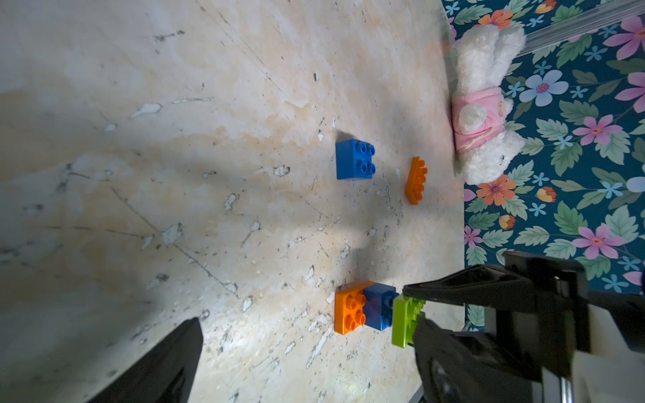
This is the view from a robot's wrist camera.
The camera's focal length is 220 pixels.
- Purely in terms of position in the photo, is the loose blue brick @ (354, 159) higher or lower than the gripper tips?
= Higher.
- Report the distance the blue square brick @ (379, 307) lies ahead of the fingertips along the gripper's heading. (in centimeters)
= 7.6
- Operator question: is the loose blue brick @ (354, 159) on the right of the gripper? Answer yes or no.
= Yes.
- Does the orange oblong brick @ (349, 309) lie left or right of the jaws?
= right
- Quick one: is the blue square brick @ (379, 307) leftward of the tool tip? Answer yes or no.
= No.
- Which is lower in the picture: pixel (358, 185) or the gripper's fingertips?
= The gripper's fingertips.
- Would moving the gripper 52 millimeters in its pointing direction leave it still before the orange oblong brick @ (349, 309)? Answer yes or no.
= Yes.
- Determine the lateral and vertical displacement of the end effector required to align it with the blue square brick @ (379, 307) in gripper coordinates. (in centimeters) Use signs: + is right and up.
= [6.0, -8.0]
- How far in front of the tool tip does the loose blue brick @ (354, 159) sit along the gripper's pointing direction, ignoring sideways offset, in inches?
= 5.0
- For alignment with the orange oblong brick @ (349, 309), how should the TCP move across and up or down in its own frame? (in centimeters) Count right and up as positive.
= [3.3, -7.7]
